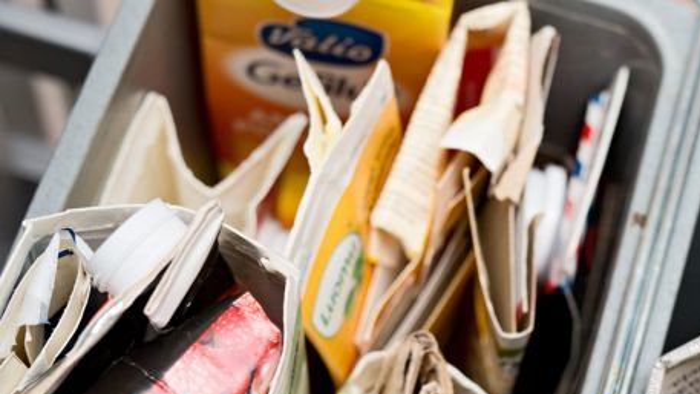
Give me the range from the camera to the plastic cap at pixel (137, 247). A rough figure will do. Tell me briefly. Around 16 inches.
